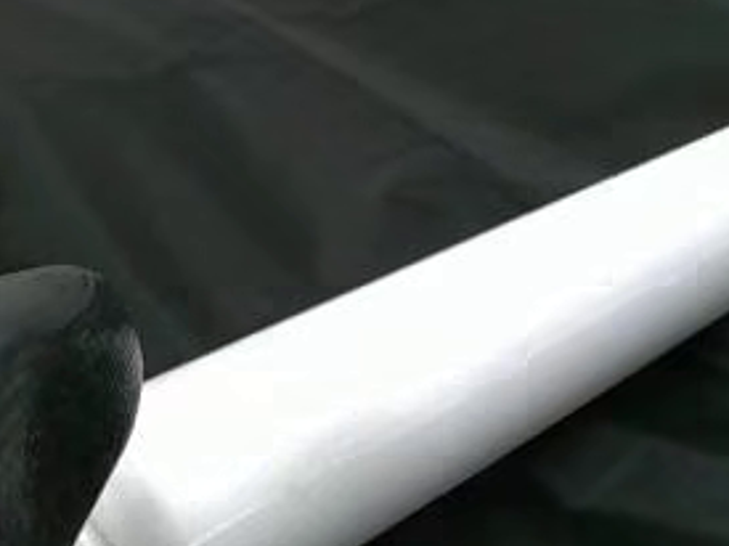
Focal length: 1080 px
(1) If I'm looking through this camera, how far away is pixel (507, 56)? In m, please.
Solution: Estimated at 0.349 m.
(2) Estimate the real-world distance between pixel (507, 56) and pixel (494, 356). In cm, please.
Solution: Somewhere around 19.7 cm.
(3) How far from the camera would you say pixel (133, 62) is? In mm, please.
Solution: 369 mm from the camera.
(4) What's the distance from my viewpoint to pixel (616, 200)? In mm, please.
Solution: Looks like 195 mm.
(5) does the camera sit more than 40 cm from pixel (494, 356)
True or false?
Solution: false
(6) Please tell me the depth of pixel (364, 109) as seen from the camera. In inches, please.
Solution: The camera is 12.6 in from pixel (364, 109).
